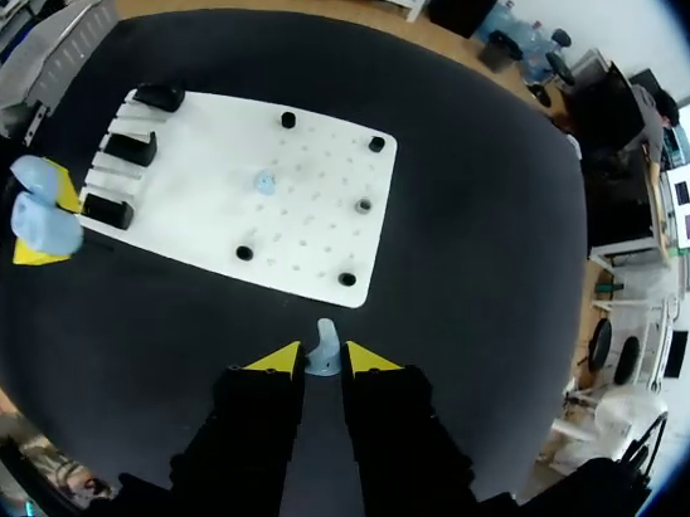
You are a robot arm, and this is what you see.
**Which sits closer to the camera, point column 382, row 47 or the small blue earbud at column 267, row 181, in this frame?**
the small blue earbud at column 267, row 181

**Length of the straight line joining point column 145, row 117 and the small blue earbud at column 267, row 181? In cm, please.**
17.1 cm

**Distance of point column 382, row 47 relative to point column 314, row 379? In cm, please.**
36.9 cm

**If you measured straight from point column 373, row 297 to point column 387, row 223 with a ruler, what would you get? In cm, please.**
6.5 cm

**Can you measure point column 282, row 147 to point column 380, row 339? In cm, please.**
18.4 cm

